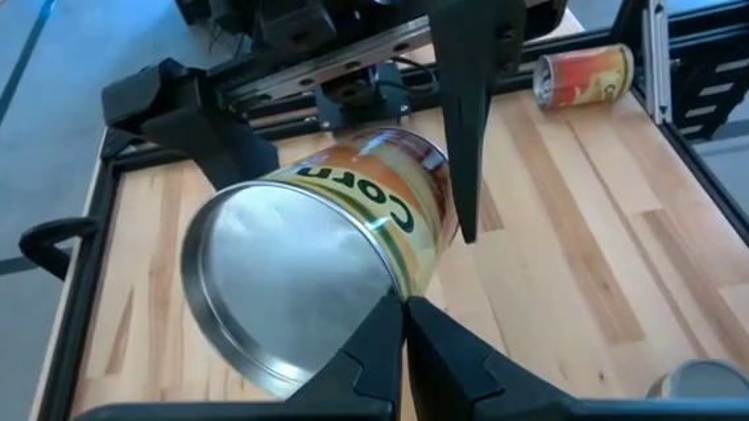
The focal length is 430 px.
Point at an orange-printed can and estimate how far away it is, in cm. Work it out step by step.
Pixel: (586, 77)
Opposite edges: (579, 50), (587, 103)
Size in pixels = √((587 − 579)² + (103 − 50)²) = 54 px
True size ≈ 6.7 cm
Distance from the camera = focal length × true size ÷ size in pixels = 430 × 6.7 ÷ 54 = 53.4 cm
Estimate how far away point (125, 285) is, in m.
0.511
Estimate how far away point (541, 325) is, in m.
0.425
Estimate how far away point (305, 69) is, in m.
0.172
